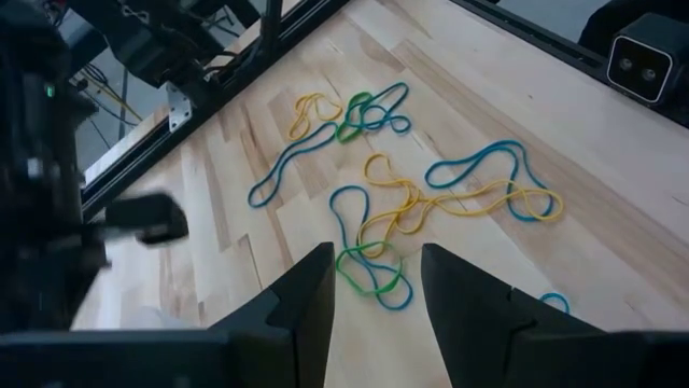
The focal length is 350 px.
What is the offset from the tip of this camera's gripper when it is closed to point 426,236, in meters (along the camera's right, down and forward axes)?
(0.058, 0.014, 0.189)

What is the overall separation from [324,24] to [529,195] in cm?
43.0

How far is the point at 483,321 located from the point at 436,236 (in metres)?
0.23

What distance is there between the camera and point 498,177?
29.2cm

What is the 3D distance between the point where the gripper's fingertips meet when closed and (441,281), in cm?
2.6

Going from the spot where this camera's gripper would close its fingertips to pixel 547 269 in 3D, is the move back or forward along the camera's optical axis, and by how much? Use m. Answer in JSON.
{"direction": "forward", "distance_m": 0.133}

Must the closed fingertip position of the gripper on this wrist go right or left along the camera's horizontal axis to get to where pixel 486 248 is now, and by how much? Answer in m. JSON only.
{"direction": "right", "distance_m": 0.098}

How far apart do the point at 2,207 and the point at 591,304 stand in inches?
14.20

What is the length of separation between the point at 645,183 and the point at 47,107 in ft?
1.38

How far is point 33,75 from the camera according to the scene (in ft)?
0.81

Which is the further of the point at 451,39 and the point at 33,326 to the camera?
the point at 451,39

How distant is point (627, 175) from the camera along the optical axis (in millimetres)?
246

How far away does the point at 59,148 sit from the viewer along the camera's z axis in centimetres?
24.1

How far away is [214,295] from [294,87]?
0.30 m

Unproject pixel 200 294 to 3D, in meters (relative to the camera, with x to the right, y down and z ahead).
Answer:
(-0.170, 0.112, 0.401)

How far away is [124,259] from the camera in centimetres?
51.8

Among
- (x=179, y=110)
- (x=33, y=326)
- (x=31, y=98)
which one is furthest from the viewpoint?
(x=179, y=110)

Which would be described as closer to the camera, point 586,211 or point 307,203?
point 586,211

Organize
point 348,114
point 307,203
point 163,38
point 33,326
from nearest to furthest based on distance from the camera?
point 33,326
point 307,203
point 348,114
point 163,38

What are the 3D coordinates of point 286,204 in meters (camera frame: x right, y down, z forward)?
(-0.070, 0.008, 0.402)

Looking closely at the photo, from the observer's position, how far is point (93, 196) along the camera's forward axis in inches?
25.13

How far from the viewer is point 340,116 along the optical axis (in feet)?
1.40

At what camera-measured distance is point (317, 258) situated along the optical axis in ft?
0.30

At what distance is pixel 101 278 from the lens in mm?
525

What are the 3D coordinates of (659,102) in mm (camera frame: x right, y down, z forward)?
(222, -67, 245)

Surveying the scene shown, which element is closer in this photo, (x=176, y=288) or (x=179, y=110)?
(x=176, y=288)

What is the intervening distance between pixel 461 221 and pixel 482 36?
22.0 cm
